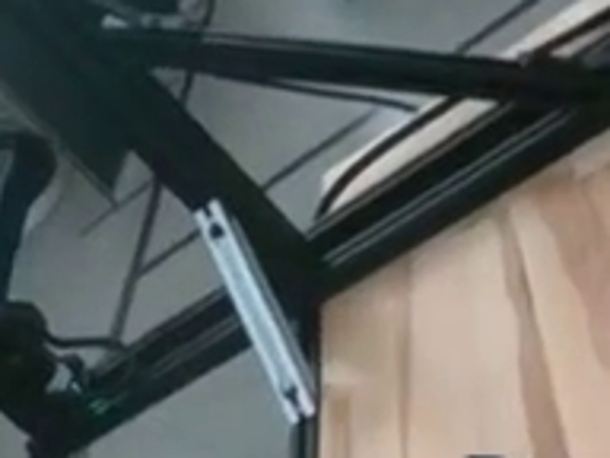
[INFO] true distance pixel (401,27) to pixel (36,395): 51 cm
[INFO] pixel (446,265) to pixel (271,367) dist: 13 cm
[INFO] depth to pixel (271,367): 65 cm
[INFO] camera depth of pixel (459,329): 60 cm
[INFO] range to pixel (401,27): 104 cm
